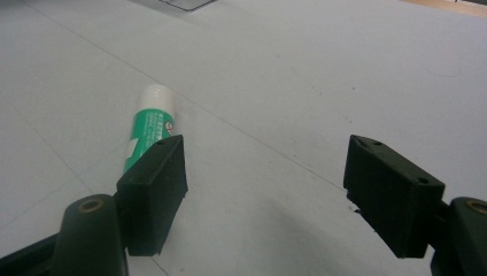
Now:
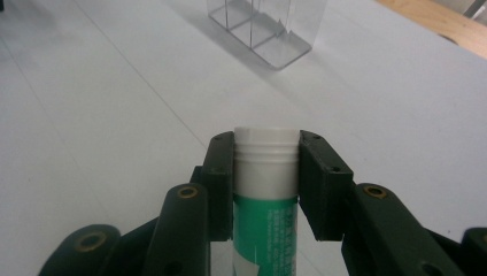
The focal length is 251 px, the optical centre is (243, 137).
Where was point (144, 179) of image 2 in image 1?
[69, 93]
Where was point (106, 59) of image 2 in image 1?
[40, 26]
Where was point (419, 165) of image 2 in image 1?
[326, 54]
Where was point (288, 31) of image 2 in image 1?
out of view
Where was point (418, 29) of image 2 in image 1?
out of view
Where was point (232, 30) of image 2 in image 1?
out of view
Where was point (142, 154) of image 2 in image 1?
[70, 77]
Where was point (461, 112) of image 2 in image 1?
[357, 23]
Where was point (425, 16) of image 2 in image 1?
out of view
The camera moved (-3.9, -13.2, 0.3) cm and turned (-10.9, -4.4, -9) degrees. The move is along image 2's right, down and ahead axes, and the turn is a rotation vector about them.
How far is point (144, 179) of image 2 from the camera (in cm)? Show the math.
Same point in image 1: (69, 93)
Lens distortion: small
With the camera's turn undone = (69, 93) rotated by (10.9, 4.4, 9) degrees = (99, 19)
Parallax in y = 19 - 179 = -160 px
Pixels from centre = 19 - 137 = -118 px
Depth = (focal length * move down - pixels from centre * move ahead) / parallax = (251 * (-13.2) - (-118) * 0.3) / (-160) = (-3313.2 - (-35.4)) / (-160) = -3277.8 / (-160) = 20.5 cm
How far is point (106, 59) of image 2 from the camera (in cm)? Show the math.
Same point in image 1: (40, 26)
Lens distortion: small
With the camera's turn undone = (40, 26) rotated by (10.9, 4.4, 9) degrees = (73, -61)
Parallax in y = -61 - 59 = -120 px
Pixels from centre = -61 - 137 = -198 px
Depth = (focal length * move down - pixels from centre * move ahead) / parallax = (251 * (-13.2) - (-198) * 0.3) / (-120) = (-3313.2 - (-59.4)) / (-120) = -3253.8 / (-120) = 27.1 cm
